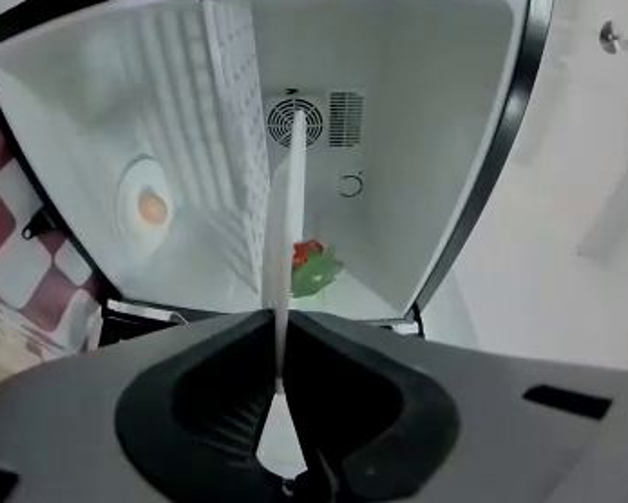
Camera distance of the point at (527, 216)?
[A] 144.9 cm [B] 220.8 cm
B
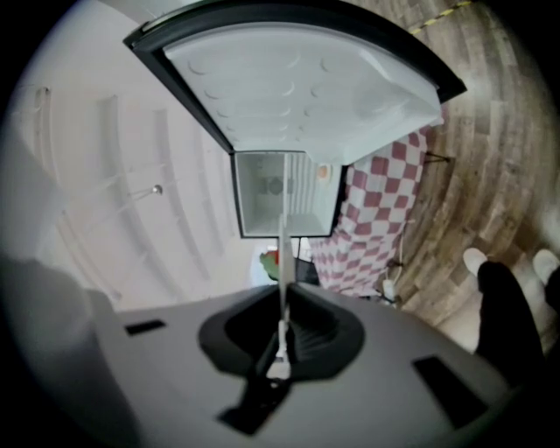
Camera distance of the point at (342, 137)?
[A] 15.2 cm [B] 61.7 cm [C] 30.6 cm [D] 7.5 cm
C
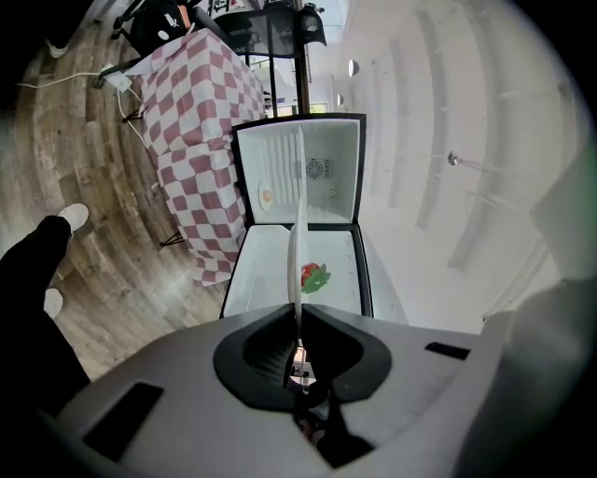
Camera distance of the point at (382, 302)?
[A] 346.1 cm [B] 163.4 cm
B
